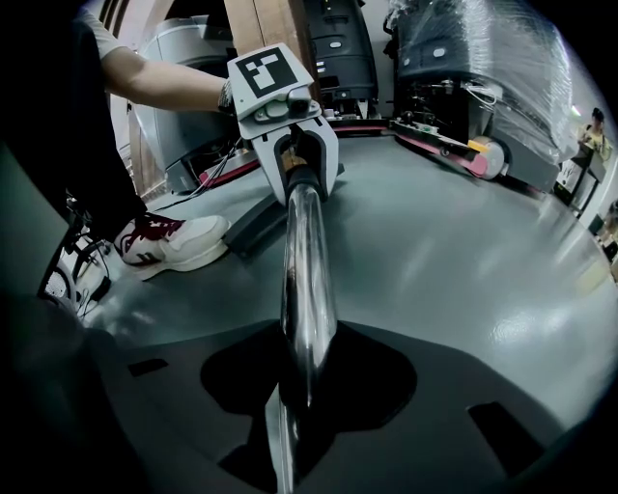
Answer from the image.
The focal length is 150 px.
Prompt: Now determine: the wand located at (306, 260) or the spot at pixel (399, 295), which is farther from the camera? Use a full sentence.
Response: Out of the wand located at (306, 260) and the spot at pixel (399, 295), the one further from the camera is the spot at pixel (399, 295).

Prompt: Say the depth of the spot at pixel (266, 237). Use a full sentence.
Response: From the lens, the spot at pixel (266, 237) is about 0.232 metres away.

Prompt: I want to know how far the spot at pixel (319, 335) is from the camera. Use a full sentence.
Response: By my estimate, the spot at pixel (319, 335) is 0.080 metres from the camera.

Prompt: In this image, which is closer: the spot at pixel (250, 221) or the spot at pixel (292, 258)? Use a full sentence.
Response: Looking at the spot at pixel (250, 221) and the spot at pixel (292, 258), the camera sits closer to the spot at pixel (292, 258).

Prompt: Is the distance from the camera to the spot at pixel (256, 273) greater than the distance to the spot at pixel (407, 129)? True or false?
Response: False

